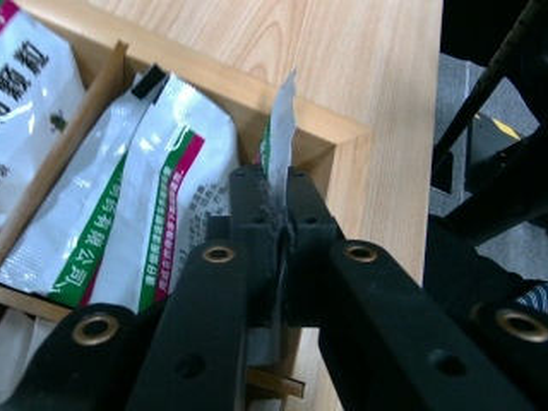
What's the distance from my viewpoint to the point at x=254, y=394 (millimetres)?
The point at x=254, y=394 sits about 85 millimetres away.

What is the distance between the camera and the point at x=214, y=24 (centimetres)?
It's about 21.7 centimetres away.

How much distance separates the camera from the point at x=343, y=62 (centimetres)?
24.3 centimetres.

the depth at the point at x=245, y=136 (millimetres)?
I'd say 112 millimetres.

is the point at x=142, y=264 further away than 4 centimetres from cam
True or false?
true

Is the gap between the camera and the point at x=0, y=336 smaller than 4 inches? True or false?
true

